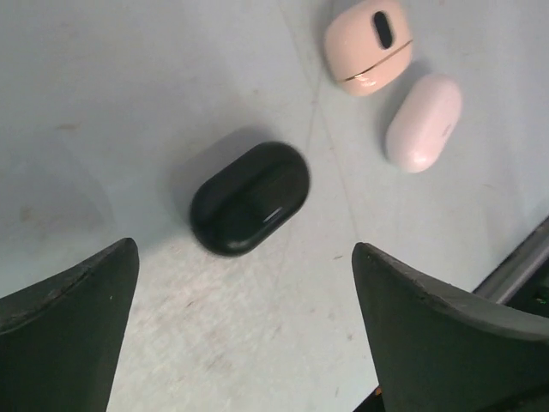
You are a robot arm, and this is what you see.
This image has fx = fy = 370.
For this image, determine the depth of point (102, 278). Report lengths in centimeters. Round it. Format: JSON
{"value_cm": 12}
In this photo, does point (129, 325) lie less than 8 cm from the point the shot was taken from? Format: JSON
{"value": false}
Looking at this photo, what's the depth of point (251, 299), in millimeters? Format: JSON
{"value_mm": 200}
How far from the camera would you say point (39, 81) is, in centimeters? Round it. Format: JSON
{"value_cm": 13}
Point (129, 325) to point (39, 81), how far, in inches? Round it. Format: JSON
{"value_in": 4}
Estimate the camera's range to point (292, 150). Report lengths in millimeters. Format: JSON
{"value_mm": 178}
